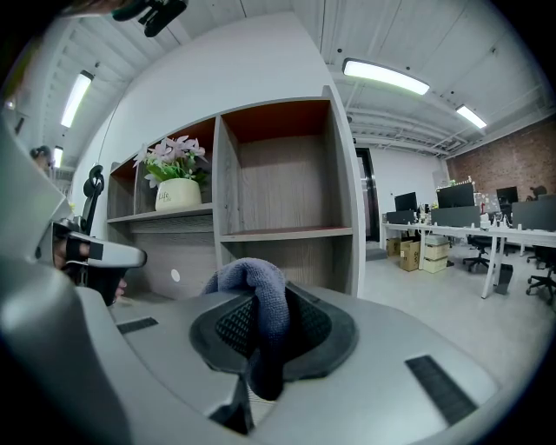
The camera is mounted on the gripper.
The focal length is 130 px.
lens-to-spot at pixel [215, 218] distance (inches)	9.3
more distant: the spot at pixel [311, 275] or the cloth at [258, 292]	spot at pixel [311, 275]
farther object (the spot at pixel [283, 325] | the spot at pixel [232, 164])	spot at pixel [232, 164]
distance from the spot at pixel [311, 275] to the cloth at [258, 292] (inches)	12.1
depth offset the spot at pixel [385, 229] relative to the spot at pixel [263, 112] (inches)	91.0
